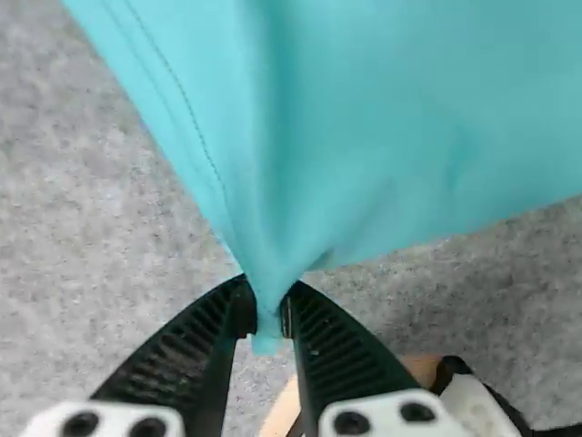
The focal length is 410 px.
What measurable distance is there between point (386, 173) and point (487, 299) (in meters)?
0.077

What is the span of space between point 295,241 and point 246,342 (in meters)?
0.063

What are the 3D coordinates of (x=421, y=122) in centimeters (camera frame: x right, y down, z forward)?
(4.7, -3.1, 13.8)

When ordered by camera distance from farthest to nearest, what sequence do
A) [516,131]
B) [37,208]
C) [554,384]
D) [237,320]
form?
[554,384] → [37,208] → [516,131] → [237,320]

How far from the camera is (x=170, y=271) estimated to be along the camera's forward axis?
6.73 inches

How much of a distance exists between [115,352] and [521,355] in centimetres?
18.1

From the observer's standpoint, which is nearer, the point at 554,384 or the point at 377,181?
the point at 377,181

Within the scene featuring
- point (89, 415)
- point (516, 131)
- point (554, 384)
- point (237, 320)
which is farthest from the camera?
point (554, 384)

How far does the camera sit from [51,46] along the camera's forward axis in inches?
5.51

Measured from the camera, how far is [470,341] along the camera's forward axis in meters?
0.181

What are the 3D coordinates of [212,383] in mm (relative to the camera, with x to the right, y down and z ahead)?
(-14, 35, 87)

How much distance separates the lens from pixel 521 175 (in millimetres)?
144

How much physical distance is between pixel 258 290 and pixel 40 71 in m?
0.107

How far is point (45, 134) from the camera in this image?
15.1 centimetres

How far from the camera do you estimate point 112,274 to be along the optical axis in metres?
0.172

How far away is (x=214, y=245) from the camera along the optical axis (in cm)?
16.6

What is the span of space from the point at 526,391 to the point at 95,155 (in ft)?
0.694

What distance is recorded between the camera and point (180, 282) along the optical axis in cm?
17.2

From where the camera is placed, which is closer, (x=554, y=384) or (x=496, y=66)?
(x=496, y=66)

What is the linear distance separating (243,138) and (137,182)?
1.98 inches

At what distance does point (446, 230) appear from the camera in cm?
15.5

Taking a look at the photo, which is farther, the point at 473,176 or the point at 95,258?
the point at 95,258

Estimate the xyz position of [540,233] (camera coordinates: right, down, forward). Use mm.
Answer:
(101, 7, 162)
